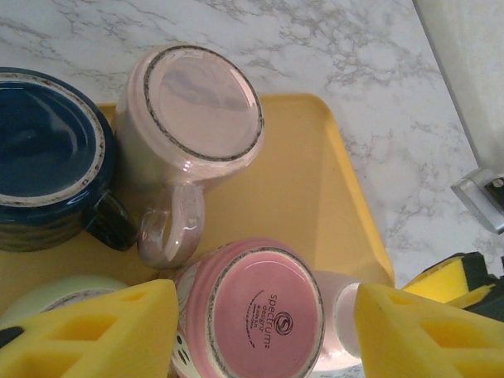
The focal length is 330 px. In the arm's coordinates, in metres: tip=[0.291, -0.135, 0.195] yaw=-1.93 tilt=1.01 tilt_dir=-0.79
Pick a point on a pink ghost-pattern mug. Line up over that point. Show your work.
Pink ghost-pattern mug: pixel (258, 318)
Spot straight below the gripper: (181, 305)
Gap right in the picture ~ 0.040 m
Gap up in the picture ~ -0.005 m
Picture right, in the arm's axes = (cos(yaw), sin(yaw)) = (cos(-1.93), sin(-1.93)) = (-0.352, -0.936)
Picture up, in the arm's axes = (-sin(yaw), cos(yaw)) = (0.936, -0.352)
Move = gap right * picture right + gap up * picture up = 0.040 * (-0.352, -0.936) + (-0.005) * (0.936, -0.352) = (-0.019, -0.036) m
Goal = tip + move = (0.291, -0.135) + (-0.019, -0.036) = (0.272, -0.171) m
Length of the move = sqrt((-0.019)**2 + (-0.036)**2) = 0.041 m
Lined up before the move (within 0.02 m)? 0.041 >= 0.02, so no
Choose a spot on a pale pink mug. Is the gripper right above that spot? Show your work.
Pale pink mug: pixel (200, 109)
Spot straight below the gripper: (181, 305)
Gap right in the picture ~ -0.004 m
Gap up in the picture ~ 0.104 m
Picture right, in the arm's axes = (cos(yaw), sin(yaw)) = (cos(-1.93), sin(-1.93)) = (-0.352, -0.936)
Picture up, in the arm's axes = (-sin(yaw), cos(yaw)) = (0.936, -0.352)
Move = gap right * picture right + gap up * picture up = -0.004 * (-0.352, -0.936) + 0.104 * (0.936, -0.352) = (0.099, -0.033) m
Goal = tip + move = (0.291, -0.135) + (0.099, -0.033) = (0.390, -0.168) m
Length of the move = sqrt(0.099**2 + (-0.033)**2) = 0.104 m
Lined up (within 0.02 m)? 0.104 >= 0.02, so no
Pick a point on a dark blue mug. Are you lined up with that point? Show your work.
Dark blue mug: pixel (46, 149)
Spot straight below the gripper: (181, 305)
Gap right in the picture ~ -0.071 m
Gap up in the picture ~ 0.073 m
Picture right, in the arm's axes = (cos(yaw), sin(yaw)) = (cos(-1.93), sin(-1.93)) = (-0.352, -0.936)
Picture up, in the arm's axes = (-sin(yaw), cos(yaw)) = (0.936, -0.352)
Move = gap right * picture right + gap up * picture up = -0.071 * (-0.352, -0.936) + 0.073 * (0.936, -0.352) = (0.093, 0.041) m
Goal = tip + move = (0.291, -0.135) + (0.093, 0.041) = (0.384, -0.094) m
Length of the move = sqrt(0.093**2 + 0.041**2) = 0.102 m
Lined up (within 0.02 m)? 0.102 >= 0.02, so no
